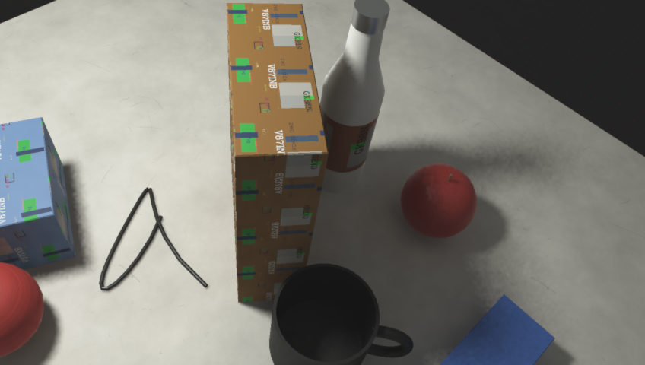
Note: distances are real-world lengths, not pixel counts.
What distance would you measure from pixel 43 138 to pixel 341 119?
0.285m

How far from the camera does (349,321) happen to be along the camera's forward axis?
0.538 metres

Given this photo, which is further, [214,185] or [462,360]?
[214,185]

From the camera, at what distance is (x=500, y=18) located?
7.446ft

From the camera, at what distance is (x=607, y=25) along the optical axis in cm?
232.7

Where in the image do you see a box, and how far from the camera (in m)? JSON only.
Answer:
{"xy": [272, 144], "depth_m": 0.364}

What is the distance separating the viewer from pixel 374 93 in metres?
0.516

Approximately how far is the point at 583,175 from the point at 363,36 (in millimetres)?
381

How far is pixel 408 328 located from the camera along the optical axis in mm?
544

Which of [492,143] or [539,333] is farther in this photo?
[492,143]

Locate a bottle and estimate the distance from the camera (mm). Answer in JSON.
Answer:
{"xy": [354, 97], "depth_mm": 511}

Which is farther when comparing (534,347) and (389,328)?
(534,347)

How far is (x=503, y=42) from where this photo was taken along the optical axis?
2.181 m

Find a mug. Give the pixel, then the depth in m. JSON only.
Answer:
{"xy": [328, 319], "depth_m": 0.536}

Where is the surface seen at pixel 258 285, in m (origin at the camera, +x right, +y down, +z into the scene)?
(-0.059, 0.096, 0.515)

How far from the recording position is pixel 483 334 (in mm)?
515

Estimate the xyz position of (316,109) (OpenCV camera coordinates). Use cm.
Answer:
(-0.4, -5.1, 38.7)

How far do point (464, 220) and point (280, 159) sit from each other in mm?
270

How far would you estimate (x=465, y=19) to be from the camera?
2.240 meters

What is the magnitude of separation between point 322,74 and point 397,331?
38.7 cm
